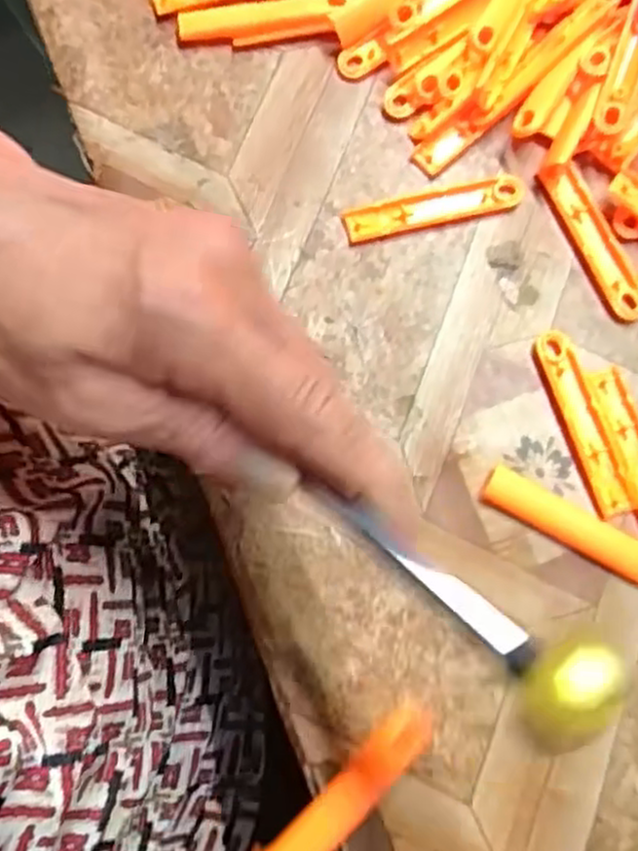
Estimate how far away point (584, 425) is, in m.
0.283
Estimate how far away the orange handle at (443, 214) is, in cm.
30.3
